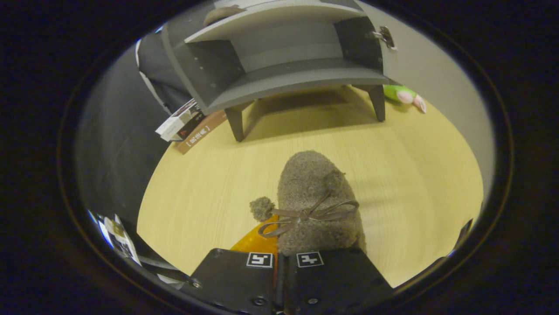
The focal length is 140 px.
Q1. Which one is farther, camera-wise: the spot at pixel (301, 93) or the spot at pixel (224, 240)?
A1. My answer is the spot at pixel (301, 93).

